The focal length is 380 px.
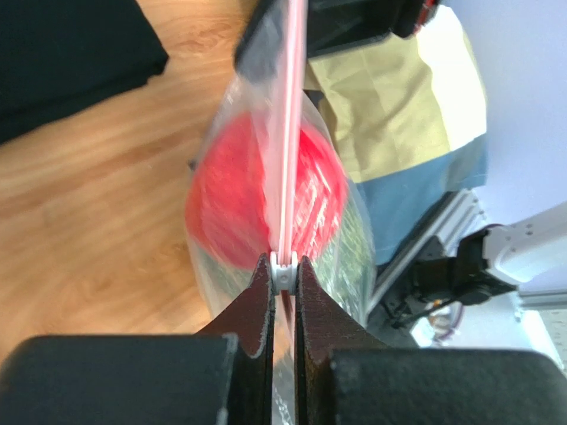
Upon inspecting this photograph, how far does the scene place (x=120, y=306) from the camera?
0.341 m

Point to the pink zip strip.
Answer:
(291, 124)

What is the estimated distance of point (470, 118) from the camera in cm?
53.3

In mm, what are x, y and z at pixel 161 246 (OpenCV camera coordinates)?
(-119, 33, 377)

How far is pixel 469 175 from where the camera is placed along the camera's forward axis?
0.668 m

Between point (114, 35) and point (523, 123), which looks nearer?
point (114, 35)

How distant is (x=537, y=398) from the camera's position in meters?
0.030

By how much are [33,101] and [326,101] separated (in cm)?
33.0

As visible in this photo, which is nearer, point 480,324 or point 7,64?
point 7,64

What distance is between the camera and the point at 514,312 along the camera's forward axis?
2.627 ft

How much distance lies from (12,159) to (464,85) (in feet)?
1.765

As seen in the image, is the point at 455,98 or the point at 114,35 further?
the point at 455,98

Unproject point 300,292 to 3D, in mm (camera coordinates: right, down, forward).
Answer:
(5, 22, 105)

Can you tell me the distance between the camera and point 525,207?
0.755 metres

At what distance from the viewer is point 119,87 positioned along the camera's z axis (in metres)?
0.378

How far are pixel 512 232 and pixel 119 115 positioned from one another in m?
0.464

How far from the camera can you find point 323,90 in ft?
1.575

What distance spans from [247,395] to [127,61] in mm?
402
